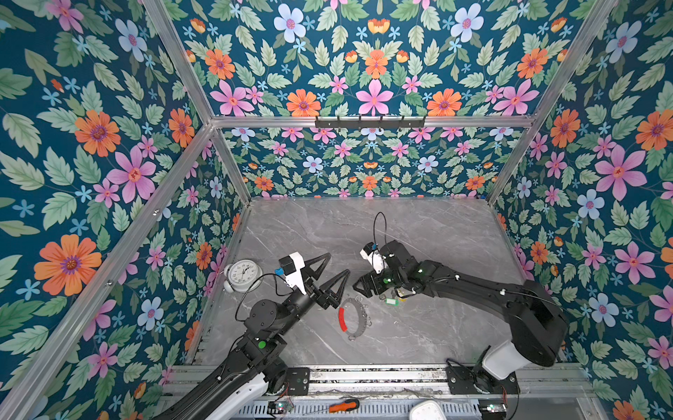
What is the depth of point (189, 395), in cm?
47.6
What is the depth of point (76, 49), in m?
0.526
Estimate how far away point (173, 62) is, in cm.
78.1
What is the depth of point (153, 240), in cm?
72.0
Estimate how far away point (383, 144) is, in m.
1.051
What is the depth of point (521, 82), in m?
0.863
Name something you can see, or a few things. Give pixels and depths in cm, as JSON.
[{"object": "aluminium front rail", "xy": [414, 380], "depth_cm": 76.8}, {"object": "white device front edge", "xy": [427, 409], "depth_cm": 68.7}, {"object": "orange handled screwdriver", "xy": [348, 404], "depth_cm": 70.3}]
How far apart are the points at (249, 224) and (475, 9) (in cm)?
109.3
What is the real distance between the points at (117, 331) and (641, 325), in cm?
126.3
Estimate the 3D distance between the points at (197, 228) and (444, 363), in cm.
94.9
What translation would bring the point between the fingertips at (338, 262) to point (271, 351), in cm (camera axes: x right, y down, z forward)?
-13.8, 17.9, -8.3
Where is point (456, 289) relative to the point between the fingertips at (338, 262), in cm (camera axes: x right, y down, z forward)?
26.1, 4.6, -8.0
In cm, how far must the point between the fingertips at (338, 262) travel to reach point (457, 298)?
28.7
